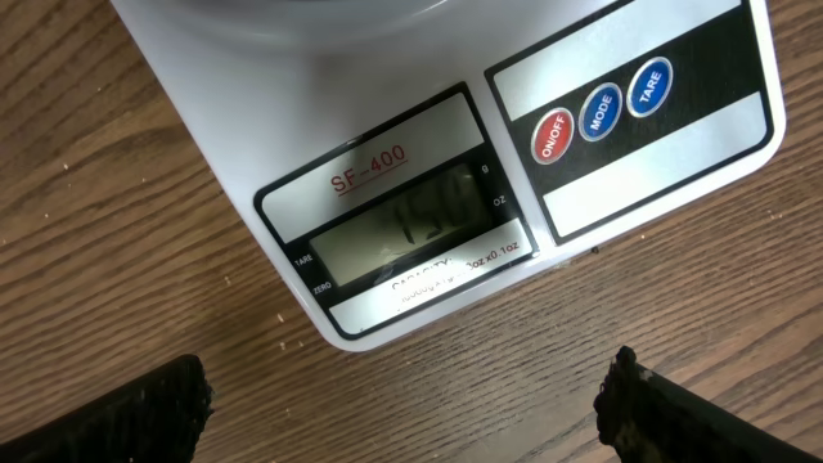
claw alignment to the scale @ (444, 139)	right by 0.9 centimeters; up by 4.5 centimeters
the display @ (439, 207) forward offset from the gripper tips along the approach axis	4.2 centimeters
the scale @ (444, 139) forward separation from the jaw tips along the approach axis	4.4 centimeters
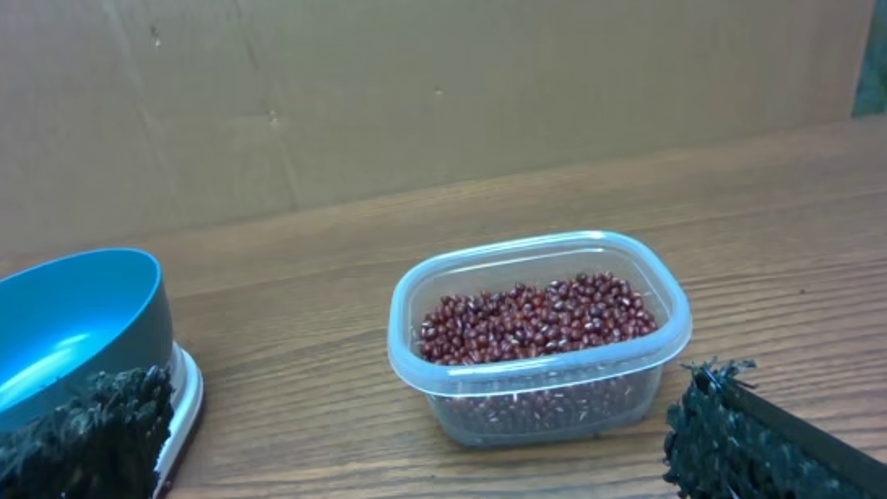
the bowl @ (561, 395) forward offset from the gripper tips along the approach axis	12.8 centimeters
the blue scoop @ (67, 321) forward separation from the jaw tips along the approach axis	23.9 centimeters
